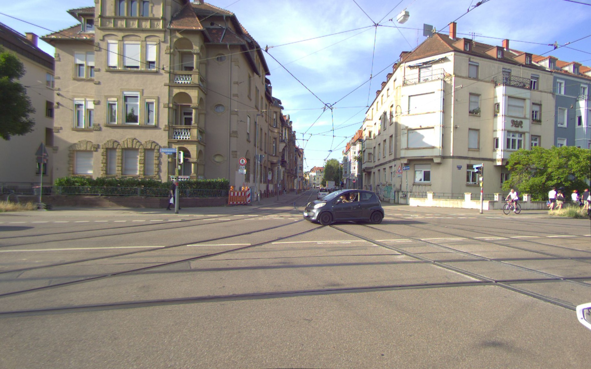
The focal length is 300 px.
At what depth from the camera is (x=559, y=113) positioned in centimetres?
3431

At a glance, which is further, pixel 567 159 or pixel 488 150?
pixel 488 150

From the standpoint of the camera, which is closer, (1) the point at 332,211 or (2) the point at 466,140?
(1) the point at 332,211

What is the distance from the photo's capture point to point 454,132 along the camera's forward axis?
2913 centimetres

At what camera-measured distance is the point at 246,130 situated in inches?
1161

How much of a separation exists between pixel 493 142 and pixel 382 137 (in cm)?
1215

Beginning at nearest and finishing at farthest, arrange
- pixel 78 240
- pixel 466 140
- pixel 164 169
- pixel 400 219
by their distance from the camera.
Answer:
pixel 78 240 < pixel 400 219 < pixel 164 169 < pixel 466 140

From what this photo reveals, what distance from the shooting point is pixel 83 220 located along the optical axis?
11.0m

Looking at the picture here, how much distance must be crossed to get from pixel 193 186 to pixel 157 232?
12.6 meters

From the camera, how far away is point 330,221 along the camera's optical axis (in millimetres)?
12530

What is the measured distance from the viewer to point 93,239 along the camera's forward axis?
731 centimetres

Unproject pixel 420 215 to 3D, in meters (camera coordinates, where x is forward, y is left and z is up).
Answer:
(16.18, -6.53, -1.49)

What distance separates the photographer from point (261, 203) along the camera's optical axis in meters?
22.6

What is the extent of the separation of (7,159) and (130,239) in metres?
29.4

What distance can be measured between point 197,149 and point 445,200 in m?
20.7

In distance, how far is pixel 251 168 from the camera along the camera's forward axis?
31.3 meters

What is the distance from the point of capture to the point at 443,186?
29360mm

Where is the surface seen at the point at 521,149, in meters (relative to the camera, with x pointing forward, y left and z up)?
(27.72, -20.44, 3.28)

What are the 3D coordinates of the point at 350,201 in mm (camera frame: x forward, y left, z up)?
(12684, -2206, -609)

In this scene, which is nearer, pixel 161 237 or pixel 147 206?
pixel 161 237

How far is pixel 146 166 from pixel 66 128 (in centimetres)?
808

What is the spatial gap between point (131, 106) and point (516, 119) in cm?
3688

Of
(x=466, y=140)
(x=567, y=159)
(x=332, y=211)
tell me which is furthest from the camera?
(x=466, y=140)
